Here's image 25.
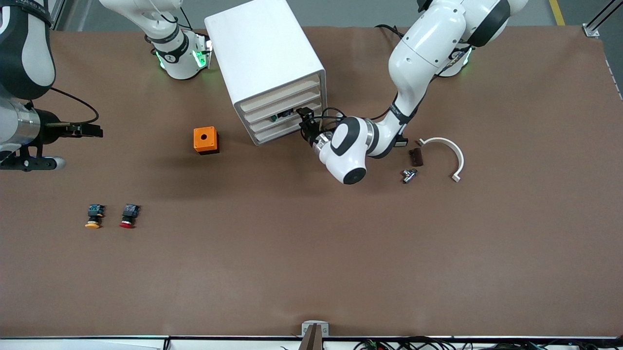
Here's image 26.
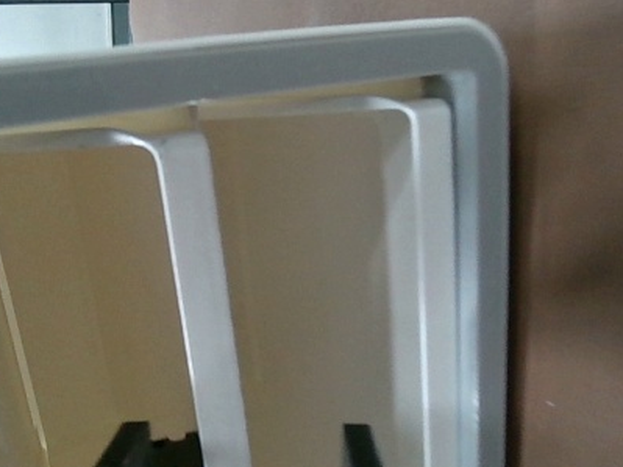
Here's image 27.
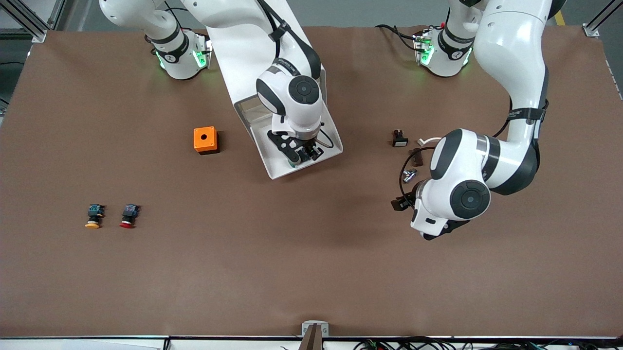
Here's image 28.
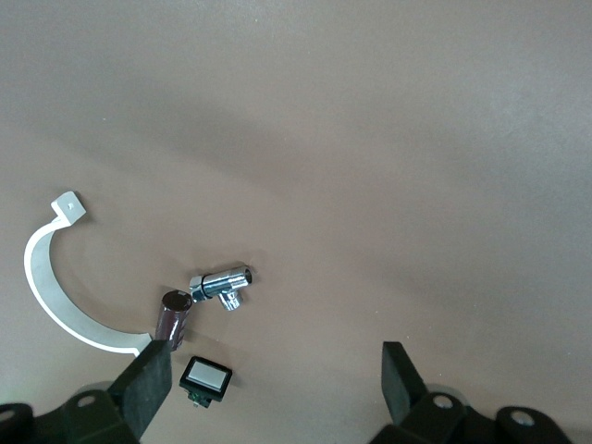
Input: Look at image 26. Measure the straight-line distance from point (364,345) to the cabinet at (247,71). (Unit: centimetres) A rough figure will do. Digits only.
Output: 14
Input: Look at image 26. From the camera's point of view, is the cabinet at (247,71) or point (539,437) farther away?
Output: point (539,437)
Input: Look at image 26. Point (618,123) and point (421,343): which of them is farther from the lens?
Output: point (421,343)
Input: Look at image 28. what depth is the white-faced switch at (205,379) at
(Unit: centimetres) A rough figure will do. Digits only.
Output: 39
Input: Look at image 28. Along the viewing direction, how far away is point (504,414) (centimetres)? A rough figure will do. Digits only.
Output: 10
